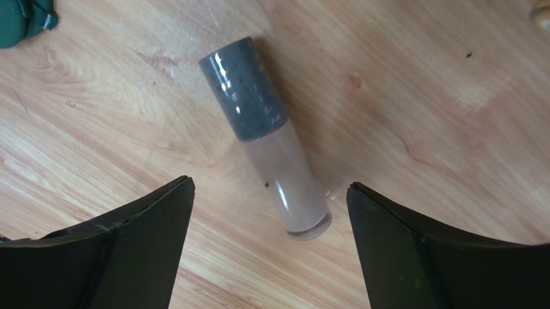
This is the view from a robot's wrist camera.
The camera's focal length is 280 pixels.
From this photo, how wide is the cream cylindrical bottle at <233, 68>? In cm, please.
2.8 centimeters
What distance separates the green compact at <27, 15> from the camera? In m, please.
0.144 meters
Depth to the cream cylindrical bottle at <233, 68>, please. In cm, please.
13.0 centimeters
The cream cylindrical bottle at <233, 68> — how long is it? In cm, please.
11.7 centimeters
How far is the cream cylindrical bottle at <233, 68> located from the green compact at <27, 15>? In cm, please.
11.6 centimeters
